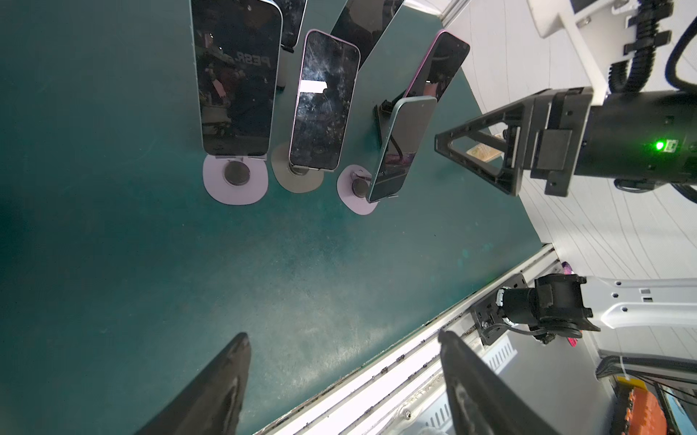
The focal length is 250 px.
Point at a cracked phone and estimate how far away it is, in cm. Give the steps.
Location: (330, 56)
Opposite edges: (297, 97), (350, 105)
Size in the image = √((350 − 297)² + (105 − 97)²) = 54 px
Actual size ≈ 6.8 cm
Depth = focal length × actual size ÷ size in the image = 250 × 6.8 ÷ 54 = 31.5 cm
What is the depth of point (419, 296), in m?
0.425
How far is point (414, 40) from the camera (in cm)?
66.5
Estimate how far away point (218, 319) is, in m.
0.284
